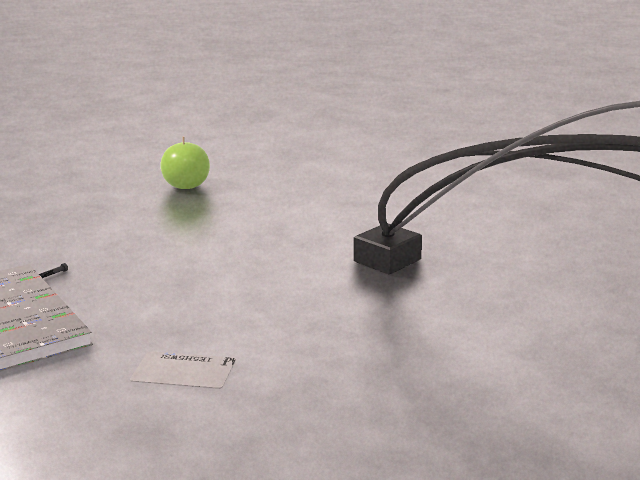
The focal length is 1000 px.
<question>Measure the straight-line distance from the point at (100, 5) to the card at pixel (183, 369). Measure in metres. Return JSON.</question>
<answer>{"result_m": 1.96}</answer>
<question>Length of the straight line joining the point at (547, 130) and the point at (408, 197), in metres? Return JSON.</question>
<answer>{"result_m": 0.50}</answer>
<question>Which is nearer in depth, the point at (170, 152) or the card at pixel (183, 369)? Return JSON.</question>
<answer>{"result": "card at pixel (183, 369)"}</answer>
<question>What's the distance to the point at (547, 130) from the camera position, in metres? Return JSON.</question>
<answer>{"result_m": 0.84}</answer>
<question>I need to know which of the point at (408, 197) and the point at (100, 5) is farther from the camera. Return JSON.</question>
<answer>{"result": "point at (100, 5)"}</answer>
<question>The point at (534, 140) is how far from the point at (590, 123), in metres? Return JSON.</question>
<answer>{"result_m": 0.75}</answer>
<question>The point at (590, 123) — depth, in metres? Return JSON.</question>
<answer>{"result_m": 1.63}</answer>
